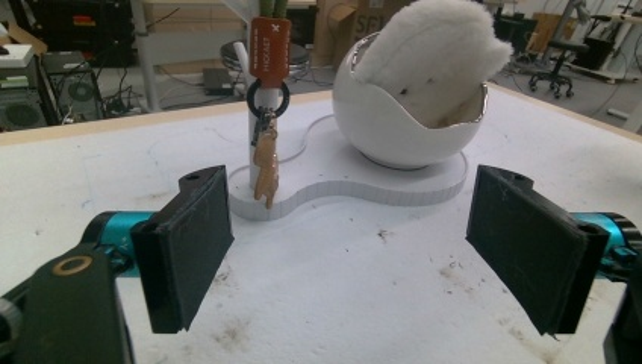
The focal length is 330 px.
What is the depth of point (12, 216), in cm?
22.3
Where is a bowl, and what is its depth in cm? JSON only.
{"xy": [409, 122], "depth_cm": 24.9}
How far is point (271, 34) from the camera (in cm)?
18.5
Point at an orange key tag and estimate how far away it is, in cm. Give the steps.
Position in the image: (270, 46)
Endpoints: (250, 52), (288, 52)
Span in pixels = 288 - 250 = 38 px
Real span ~ 2.2 cm
Distance = focal length * real span / span in pixels = 330 * 2.2 / 38 = 19.1 cm
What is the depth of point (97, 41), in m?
2.155
